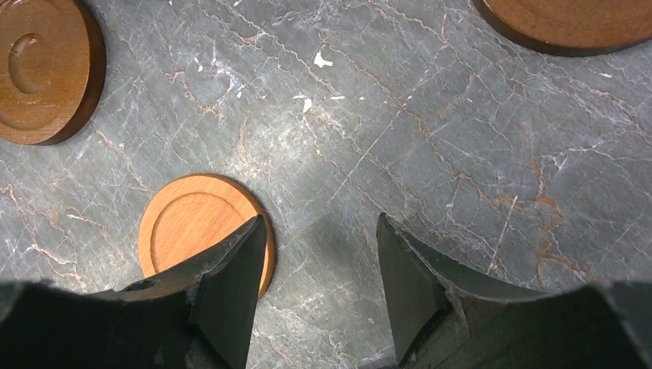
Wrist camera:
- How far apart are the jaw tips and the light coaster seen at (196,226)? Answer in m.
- Approximately 0.089 m.
